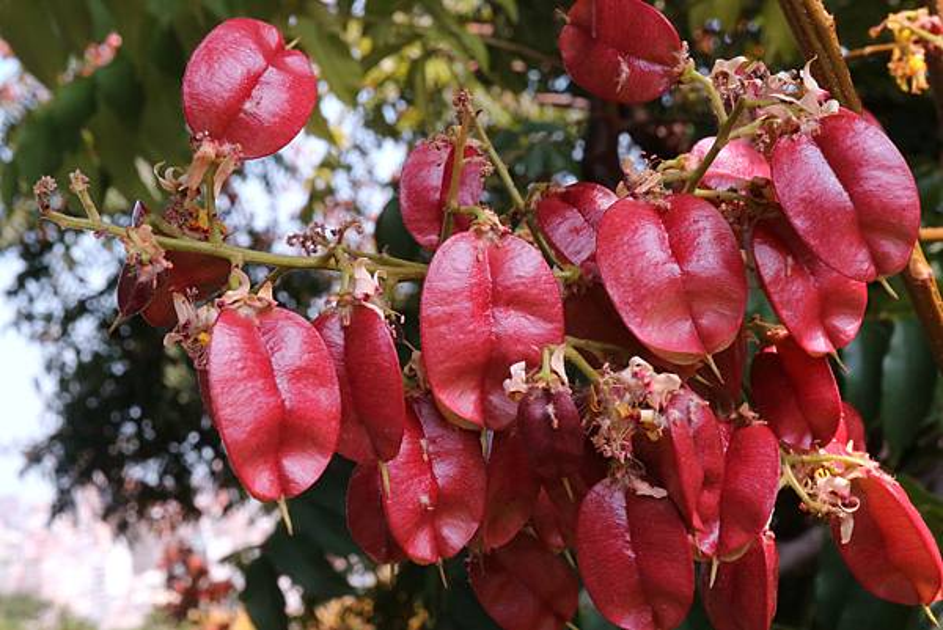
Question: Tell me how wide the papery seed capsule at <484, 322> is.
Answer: 0.033 metres

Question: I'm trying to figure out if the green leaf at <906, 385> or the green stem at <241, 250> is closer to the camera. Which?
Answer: the green stem

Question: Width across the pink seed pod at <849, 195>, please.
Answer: 0.031 metres

